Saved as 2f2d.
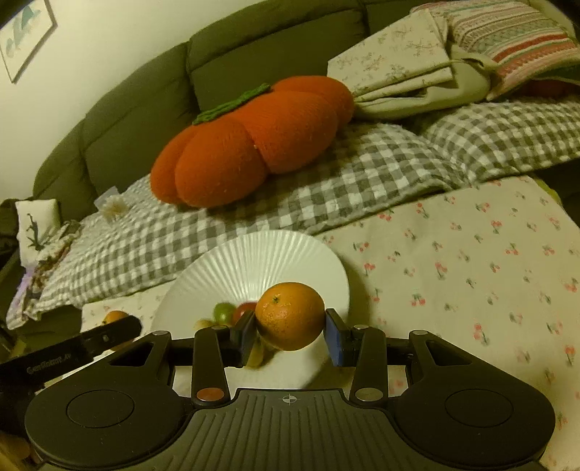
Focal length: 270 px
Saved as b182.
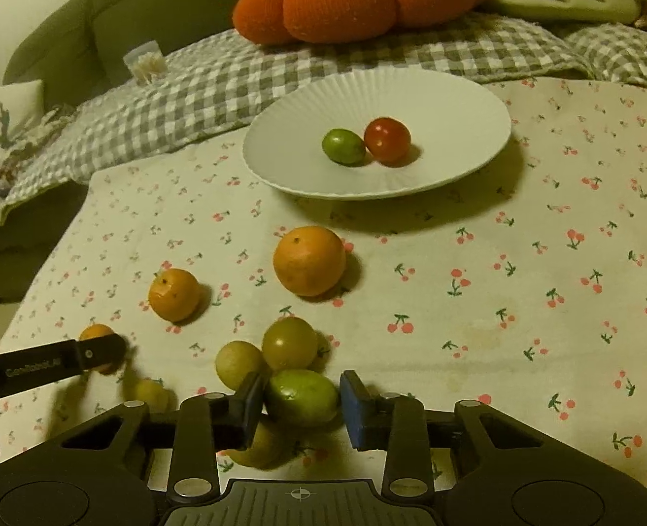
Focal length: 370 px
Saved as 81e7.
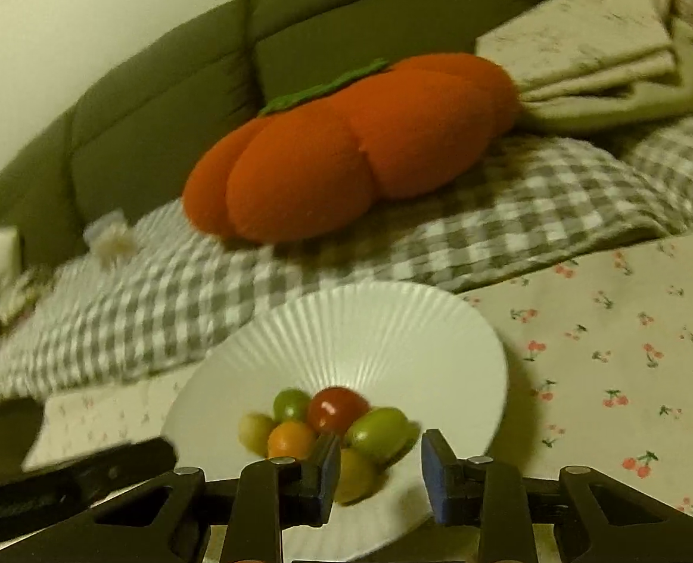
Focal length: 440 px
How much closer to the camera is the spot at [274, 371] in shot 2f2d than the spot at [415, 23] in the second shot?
142 mm

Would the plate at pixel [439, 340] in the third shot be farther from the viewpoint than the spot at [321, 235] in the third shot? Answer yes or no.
No

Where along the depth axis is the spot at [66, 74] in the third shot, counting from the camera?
Approx. 1034 mm

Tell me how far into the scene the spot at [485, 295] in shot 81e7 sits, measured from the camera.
Approx. 298 mm

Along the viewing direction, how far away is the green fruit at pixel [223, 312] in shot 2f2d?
Approx. 256 mm

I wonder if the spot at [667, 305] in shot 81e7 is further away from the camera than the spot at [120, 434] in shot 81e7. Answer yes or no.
No

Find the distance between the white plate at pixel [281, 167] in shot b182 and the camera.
Approx. 262 mm

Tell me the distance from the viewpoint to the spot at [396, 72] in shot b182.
Approx. 320 mm

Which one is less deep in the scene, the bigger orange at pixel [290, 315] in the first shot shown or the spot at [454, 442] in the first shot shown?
The spot at [454, 442] in the first shot shown

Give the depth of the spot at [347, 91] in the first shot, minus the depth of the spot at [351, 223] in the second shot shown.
110 mm

